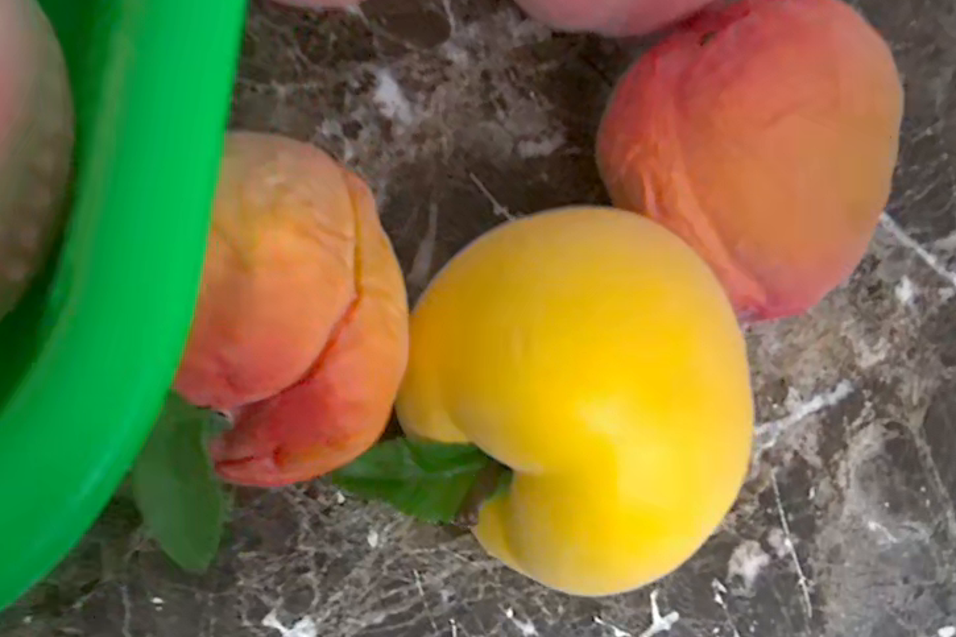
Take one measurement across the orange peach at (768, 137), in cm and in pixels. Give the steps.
Real size ≈ 7.0 cm
Opposite edges: (662, 40), (872, 232)
Size in pixels = √((872 - 662)² + (232 - 40)²) = 285 px
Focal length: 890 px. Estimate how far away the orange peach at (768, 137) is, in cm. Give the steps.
Depth = focal length · real size / size in pixels = 890 · 7.0 / 285 = 21.9 cm
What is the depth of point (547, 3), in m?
0.233
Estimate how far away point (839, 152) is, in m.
0.209
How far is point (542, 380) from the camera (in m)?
0.177
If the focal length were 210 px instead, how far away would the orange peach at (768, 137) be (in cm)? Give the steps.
Depth = focal length · real size / size in pixels = 210 · 7.0 / 285 = 5.2 cm
